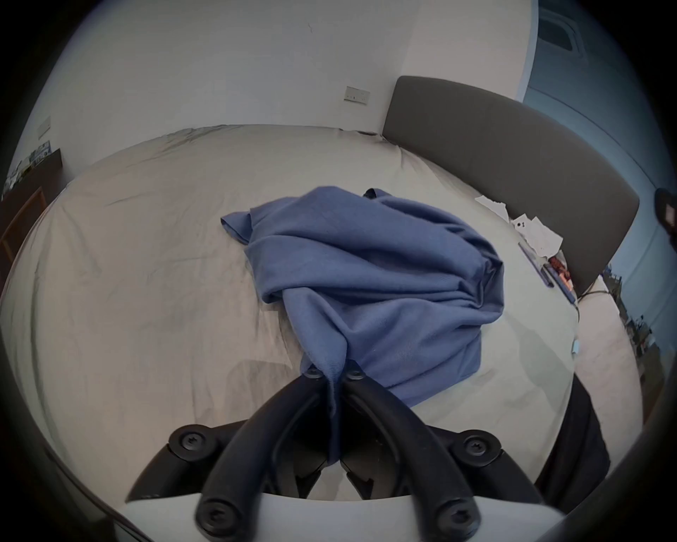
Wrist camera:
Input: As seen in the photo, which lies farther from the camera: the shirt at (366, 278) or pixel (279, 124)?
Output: pixel (279, 124)
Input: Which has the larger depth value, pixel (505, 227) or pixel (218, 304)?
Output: pixel (505, 227)
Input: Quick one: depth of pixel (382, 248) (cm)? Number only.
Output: 15.3
